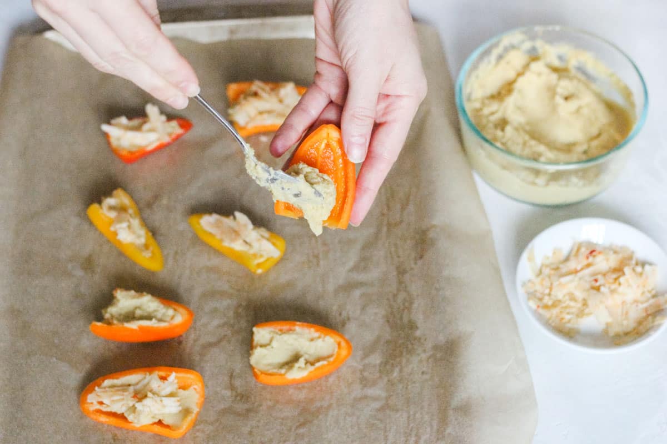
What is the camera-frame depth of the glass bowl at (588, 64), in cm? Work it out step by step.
Edges: (455, 103), (649, 103)
Actual size across the view: about 14.5 cm
Apparent size = 649 - 455 = 194 px
Focal length: about 940 px
Distance = focal length * actual size / apparent size = 940 * 14.5 / 194 = 70.3 cm
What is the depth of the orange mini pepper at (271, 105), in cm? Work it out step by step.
Edges: (225, 91), (306, 91)
Actual size across the view: about 6.6 cm
Apparent size = 306 - 225 = 81 px
Distance = focal length * actual size / apparent size = 940 * 6.6 / 81 = 76.6 cm
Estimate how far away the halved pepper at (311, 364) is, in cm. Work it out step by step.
Edges: (250, 353), (351, 353)
Actual size across the view: about 6.9 cm
Apparent size = 351 - 250 = 101 px
Distance = focal length * actual size / apparent size = 940 * 6.9 / 101 = 64.2 cm
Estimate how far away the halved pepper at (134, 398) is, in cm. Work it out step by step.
Edges: (87, 385), (201, 408)
Actual size across the view: about 7.8 cm
Apparent size = sqrt((201 - 87)^2 + (408 - 385)^2) = 116 px
Distance = focal length * actual size / apparent size = 940 * 7.8 / 116 = 63.2 cm
